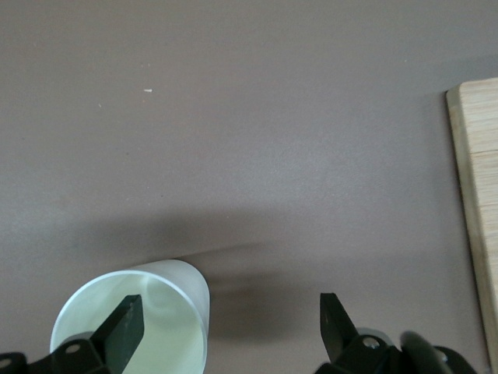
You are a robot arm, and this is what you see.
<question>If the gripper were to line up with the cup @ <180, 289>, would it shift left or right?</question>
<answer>Left</answer>
